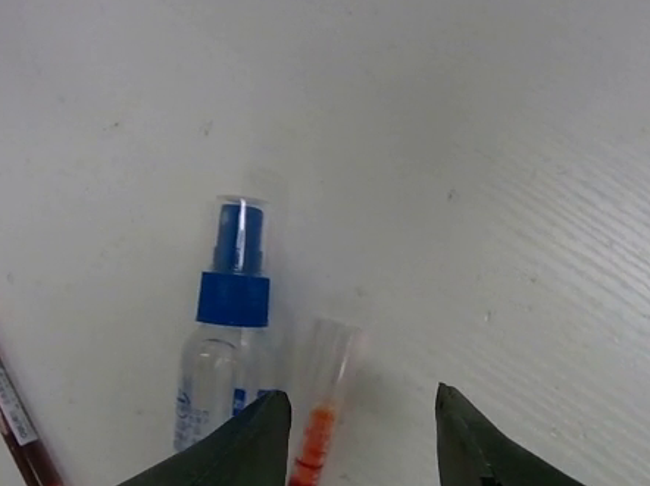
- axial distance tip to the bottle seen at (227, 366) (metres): 0.025
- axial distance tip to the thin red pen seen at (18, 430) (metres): 0.024
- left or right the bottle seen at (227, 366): left
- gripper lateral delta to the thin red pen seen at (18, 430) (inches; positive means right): -5.0
